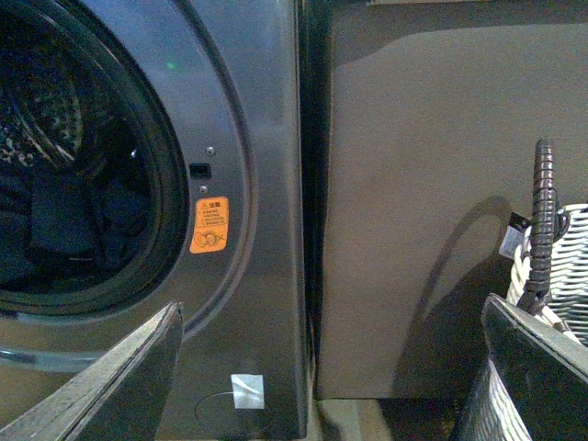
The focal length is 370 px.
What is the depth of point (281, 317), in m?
0.411
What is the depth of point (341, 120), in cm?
32.4
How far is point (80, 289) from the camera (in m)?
0.418
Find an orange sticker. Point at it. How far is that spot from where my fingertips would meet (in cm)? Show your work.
Where the fingertips would meet: pixel (323, 307), depth ≈ 10.0 cm
Orange sticker: pixel (211, 230), depth ≈ 35.6 cm
Forward = object depth − fingertip depth = 35.6 − 10.0 = 25.6 cm
Right of the fingertips ≈ -8.8 cm
Down from the fingertips ≈ -1.7 cm
Straight-line distance = √(forward² + right² + down²) = √(25.6² + (-8.8)² + (-1.7)²) = 27.1 cm
